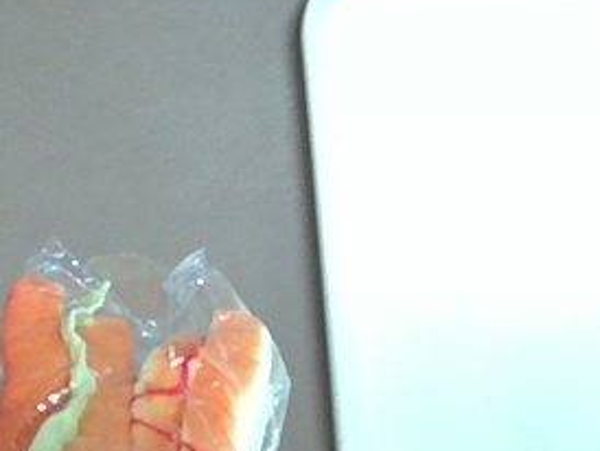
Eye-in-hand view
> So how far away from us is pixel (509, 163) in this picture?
40.9 centimeters
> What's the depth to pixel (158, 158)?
37.8 centimeters
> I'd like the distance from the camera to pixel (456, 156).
40.4 centimeters
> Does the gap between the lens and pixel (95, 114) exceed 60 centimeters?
no
